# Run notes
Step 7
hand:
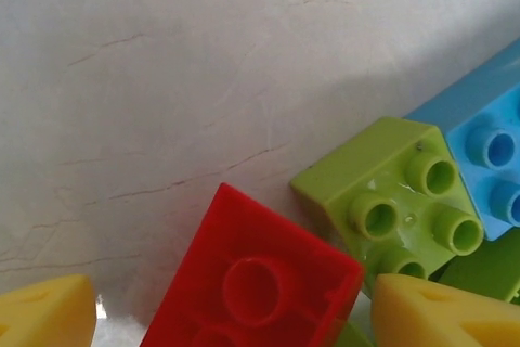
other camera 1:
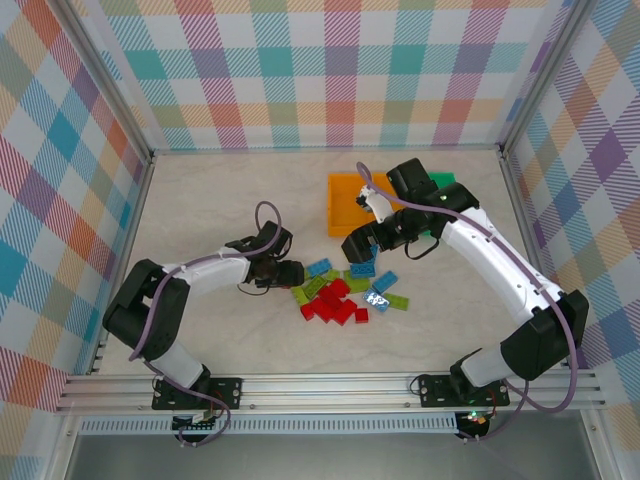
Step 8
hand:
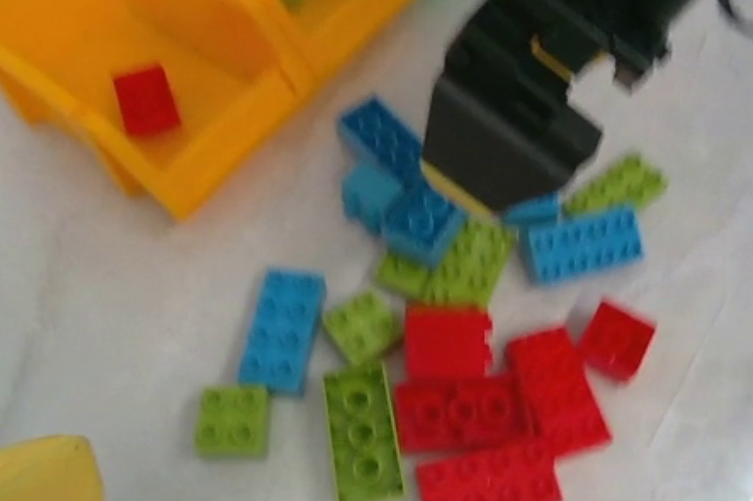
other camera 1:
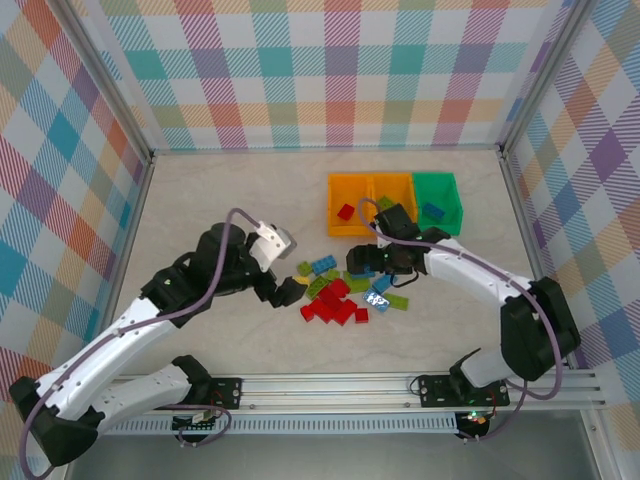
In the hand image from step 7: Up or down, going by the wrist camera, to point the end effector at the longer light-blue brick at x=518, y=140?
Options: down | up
up
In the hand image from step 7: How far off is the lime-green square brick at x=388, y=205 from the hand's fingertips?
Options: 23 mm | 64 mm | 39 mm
39 mm
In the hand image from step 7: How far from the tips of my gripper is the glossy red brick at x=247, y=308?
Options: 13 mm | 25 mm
13 mm
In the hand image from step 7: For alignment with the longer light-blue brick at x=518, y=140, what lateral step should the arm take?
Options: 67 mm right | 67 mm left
67 mm right
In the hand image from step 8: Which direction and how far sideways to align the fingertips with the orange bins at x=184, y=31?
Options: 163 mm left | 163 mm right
163 mm left
